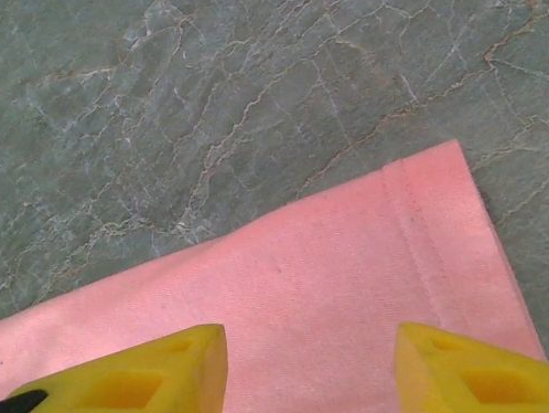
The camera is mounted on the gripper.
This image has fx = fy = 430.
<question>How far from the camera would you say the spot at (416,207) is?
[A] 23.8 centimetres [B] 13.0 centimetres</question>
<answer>B</answer>
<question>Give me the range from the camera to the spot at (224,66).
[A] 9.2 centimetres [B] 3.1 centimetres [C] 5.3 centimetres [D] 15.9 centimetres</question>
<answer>D</answer>
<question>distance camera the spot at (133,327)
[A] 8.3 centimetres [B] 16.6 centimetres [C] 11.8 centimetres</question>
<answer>B</answer>
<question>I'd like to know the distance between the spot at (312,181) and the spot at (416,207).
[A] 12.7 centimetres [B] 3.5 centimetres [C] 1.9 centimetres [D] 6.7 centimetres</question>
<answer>B</answer>
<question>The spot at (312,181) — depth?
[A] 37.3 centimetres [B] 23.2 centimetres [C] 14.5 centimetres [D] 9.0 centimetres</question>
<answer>C</answer>
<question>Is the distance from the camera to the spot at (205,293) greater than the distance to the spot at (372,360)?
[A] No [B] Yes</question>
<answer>B</answer>
